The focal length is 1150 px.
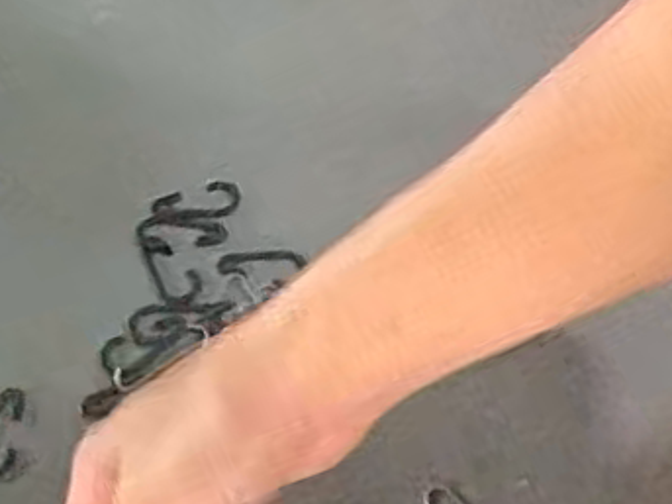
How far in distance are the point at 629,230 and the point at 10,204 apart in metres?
0.30

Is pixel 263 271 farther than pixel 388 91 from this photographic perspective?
No

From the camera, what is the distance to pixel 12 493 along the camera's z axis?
16.81 inches

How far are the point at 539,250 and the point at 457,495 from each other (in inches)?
5.88

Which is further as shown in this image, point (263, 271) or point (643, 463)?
point (263, 271)

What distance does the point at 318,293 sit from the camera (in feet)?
1.02

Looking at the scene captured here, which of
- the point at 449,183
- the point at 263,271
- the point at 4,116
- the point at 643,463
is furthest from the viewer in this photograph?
the point at 4,116

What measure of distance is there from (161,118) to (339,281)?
0.806 feet

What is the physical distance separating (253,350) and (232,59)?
10.61 inches

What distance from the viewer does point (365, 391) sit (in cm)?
31.3

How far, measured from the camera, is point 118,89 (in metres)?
0.54

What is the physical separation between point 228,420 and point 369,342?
43 millimetres

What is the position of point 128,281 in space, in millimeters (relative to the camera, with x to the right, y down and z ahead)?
(-84, 12, 476)

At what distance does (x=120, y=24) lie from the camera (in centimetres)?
56.1

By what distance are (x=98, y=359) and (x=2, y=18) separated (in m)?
0.19

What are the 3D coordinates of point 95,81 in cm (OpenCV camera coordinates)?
(-11.1, -7.9, 54.1)

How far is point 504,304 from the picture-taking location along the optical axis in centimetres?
31.0

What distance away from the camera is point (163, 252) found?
485mm

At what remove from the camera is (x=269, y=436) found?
0.31 meters

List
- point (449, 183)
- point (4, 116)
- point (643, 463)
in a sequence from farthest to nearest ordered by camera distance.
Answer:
point (4, 116), point (643, 463), point (449, 183)

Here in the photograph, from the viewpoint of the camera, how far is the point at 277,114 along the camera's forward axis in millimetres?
529

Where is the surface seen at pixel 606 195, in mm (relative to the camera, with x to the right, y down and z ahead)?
(71, -15, 301)

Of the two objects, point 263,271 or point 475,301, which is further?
point 263,271
